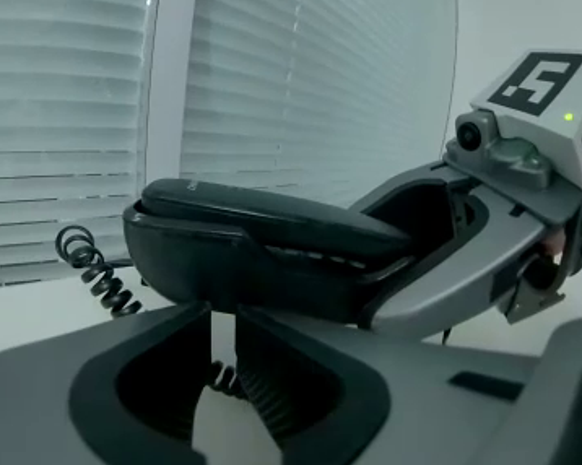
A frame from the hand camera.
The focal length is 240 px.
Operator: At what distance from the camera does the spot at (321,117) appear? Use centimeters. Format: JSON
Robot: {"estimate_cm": 35.8}
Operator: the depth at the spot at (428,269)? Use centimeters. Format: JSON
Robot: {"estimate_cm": 10.6}
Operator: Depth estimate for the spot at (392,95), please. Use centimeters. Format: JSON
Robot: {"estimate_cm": 49.9}
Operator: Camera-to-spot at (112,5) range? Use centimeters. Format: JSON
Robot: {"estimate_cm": 11.3}
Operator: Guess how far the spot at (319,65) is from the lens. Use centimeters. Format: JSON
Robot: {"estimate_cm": 31.3}
